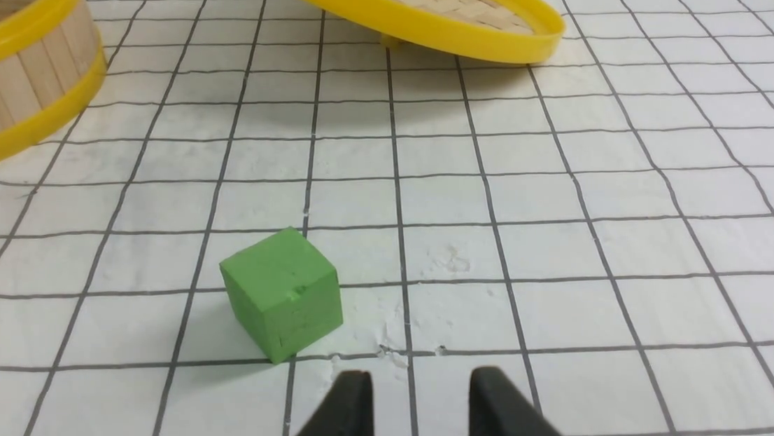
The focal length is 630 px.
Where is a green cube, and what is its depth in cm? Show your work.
Pixel: (283, 292)
Opposite edges: (254, 244), (315, 340)
Size in pixels = √((315 − 254)² + (340 − 244)²) = 114 px
Physical size ≈ 4.3 cm
Depth = focal length × physical size / size in pixels = 630 × 4.3 / 114 = 23.8 cm
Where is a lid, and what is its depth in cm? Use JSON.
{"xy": [437, 17], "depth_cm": 30.9}
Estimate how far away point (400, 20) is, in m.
0.308
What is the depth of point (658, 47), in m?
0.418
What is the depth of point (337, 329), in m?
0.253
